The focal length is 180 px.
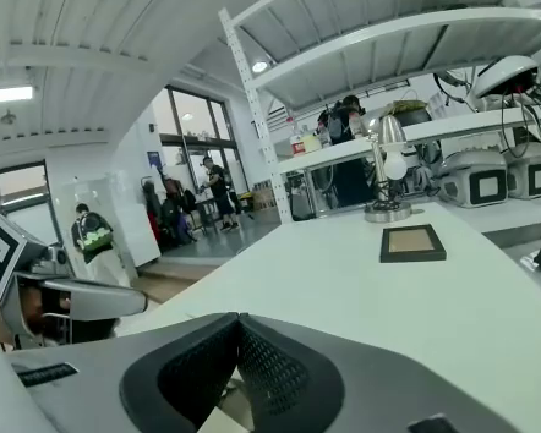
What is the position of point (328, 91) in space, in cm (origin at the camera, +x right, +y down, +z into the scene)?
(38.5, -78.3, 104.1)

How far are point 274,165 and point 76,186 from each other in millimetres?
2941

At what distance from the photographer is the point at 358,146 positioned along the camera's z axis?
65.6 cm

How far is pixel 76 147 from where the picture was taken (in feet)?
6.739

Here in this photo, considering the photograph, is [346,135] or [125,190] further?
[125,190]

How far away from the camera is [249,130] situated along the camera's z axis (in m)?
6.108

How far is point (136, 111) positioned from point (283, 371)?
3316 mm

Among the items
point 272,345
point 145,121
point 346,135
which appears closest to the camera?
point 272,345

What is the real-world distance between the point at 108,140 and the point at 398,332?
416.7cm

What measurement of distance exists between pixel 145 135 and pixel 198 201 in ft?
6.272

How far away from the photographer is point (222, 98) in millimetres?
5335

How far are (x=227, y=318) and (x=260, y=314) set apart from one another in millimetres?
183

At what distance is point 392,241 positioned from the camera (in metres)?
0.347

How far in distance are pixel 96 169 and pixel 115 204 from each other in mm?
829

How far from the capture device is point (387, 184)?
0.516m

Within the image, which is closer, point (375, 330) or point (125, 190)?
point (375, 330)

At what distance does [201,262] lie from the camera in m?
2.228

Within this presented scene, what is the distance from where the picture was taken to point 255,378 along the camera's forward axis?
0.248 feet

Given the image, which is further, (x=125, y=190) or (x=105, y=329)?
(x=125, y=190)

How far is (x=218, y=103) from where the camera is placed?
5.419 m

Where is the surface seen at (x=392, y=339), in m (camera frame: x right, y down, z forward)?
(0.130, 0.124, 0.157)

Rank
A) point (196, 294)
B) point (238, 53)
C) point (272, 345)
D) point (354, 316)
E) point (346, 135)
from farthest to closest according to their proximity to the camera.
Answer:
1. point (346, 135)
2. point (238, 53)
3. point (196, 294)
4. point (354, 316)
5. point (272, 345)

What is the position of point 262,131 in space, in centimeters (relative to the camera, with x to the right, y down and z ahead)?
(-2.9, -38.5, 80.0)
